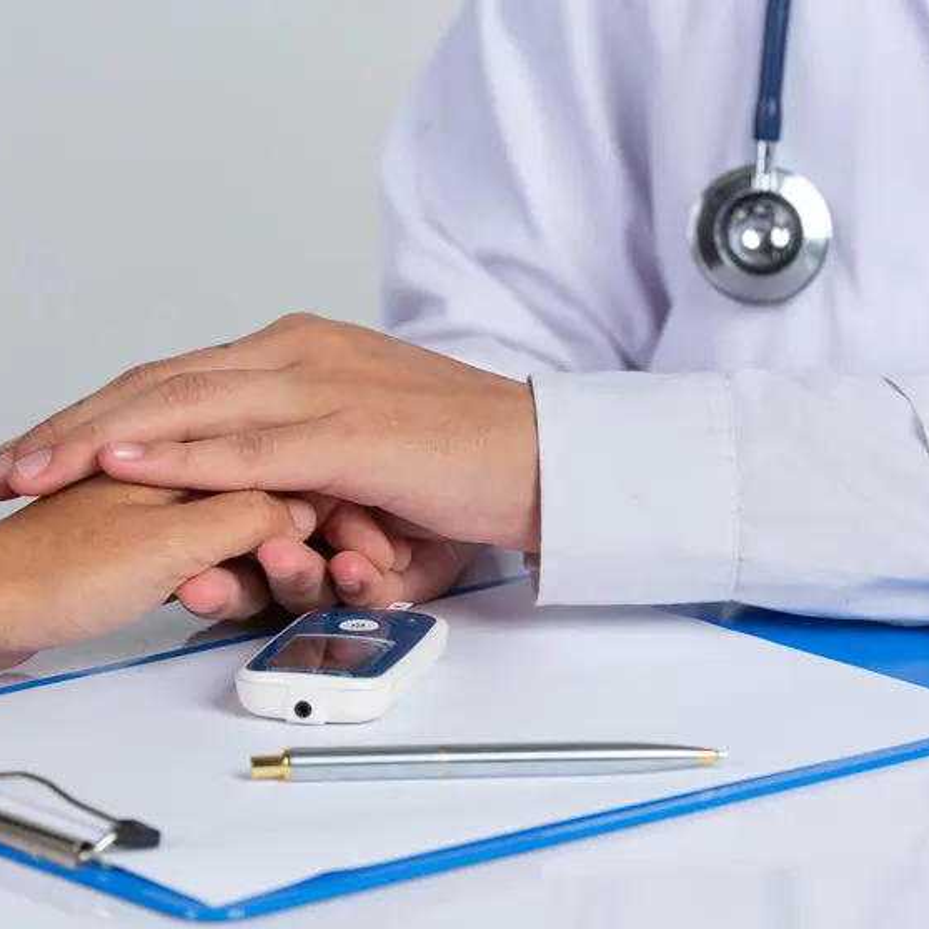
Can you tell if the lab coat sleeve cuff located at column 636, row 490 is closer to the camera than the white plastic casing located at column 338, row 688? no
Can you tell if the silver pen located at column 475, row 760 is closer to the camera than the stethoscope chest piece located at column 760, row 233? yes
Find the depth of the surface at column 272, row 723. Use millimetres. Looks like 788 mm.
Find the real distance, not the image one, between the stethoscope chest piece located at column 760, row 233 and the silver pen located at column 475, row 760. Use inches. They're about 13.7 in apart.
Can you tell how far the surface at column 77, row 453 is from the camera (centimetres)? Looks like 88.9 cm.
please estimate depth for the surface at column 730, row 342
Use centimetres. About 105.2 cm.
